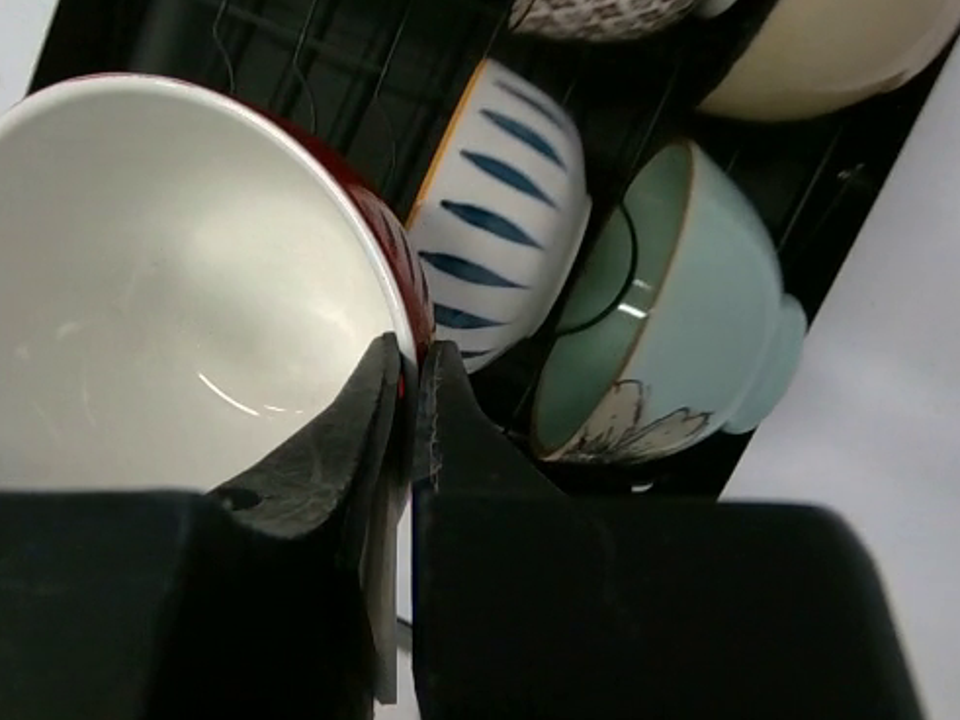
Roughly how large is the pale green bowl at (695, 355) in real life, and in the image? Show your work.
Physical size ≈ 8.9 cm
Edges: (625, 462), (748, 204)
Apparent size = √((748 - 625)² + (462 - 204)²) = 286 px
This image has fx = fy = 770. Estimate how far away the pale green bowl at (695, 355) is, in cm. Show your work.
Distance = focal length × physical size / apparent size = 770 × 8.9 / 286 = 24.0 cm
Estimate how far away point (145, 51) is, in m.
0.33
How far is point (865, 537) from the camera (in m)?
0.39
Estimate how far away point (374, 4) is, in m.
0.33
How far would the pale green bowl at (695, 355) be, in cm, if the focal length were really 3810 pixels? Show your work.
Distance = focal length × physical size / apparent size = 3810 × 8.9 / 286 = 118.6 cm
